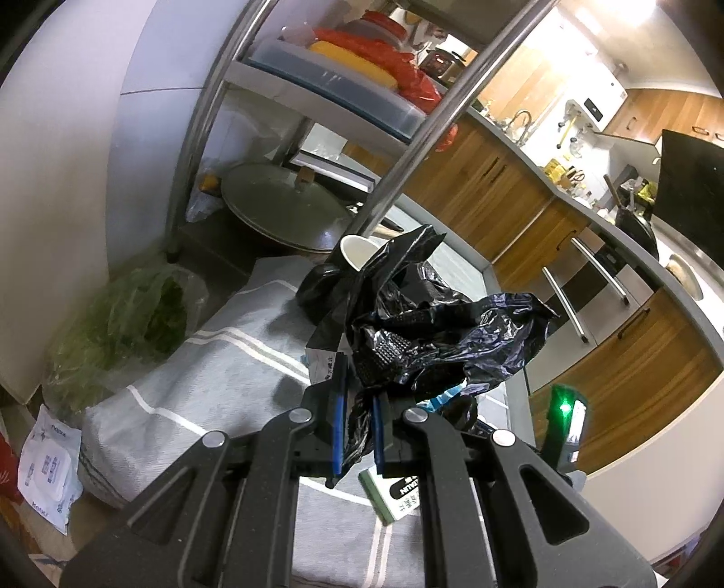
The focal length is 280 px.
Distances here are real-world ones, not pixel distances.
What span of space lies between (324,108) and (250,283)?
288 mm

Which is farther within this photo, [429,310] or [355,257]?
[355,257]

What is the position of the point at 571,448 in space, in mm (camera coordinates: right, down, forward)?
(207, 147, 179)

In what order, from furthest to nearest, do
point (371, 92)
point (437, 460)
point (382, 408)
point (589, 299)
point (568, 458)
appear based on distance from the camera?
point (589, 299) → point (371, 92) → point (568, 458) → point (382, 408) → point (437, 460)

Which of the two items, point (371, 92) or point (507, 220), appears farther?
point (507, 220)

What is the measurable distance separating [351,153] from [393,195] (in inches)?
54.25

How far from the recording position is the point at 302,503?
0.20 metres

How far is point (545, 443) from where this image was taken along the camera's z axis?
0.19 m

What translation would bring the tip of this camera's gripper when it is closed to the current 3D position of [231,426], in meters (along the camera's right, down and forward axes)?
(-0.119, 0.086, 0.089)

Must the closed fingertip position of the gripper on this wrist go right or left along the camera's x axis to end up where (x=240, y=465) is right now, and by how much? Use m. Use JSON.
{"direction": "left", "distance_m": 0.032}

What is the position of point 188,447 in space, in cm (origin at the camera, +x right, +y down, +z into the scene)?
(-14.6, 13.0, 18.1)

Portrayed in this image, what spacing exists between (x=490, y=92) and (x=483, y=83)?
196.4 cm

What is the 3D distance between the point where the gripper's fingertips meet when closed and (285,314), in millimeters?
238

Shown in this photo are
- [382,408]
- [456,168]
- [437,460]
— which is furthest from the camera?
[456,168]

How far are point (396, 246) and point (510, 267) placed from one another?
63.05 inches

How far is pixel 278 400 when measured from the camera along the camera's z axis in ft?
0.88

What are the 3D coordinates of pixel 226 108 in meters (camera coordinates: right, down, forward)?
(-0.266, -0.381, 0.421)

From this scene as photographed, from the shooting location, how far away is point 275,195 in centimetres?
53.4

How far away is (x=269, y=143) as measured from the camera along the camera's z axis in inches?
28.13

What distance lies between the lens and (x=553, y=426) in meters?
0.19

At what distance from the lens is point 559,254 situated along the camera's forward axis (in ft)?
3.54

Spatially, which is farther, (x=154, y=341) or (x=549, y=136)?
(x=549, y=136)

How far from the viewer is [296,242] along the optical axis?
473 millimetres

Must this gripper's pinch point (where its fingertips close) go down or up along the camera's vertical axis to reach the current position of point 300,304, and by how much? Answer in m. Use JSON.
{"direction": "up", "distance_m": 0.026}

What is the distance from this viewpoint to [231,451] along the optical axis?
2.50 inches

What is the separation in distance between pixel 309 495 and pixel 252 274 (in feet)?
1.18

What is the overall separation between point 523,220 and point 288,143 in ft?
4.67
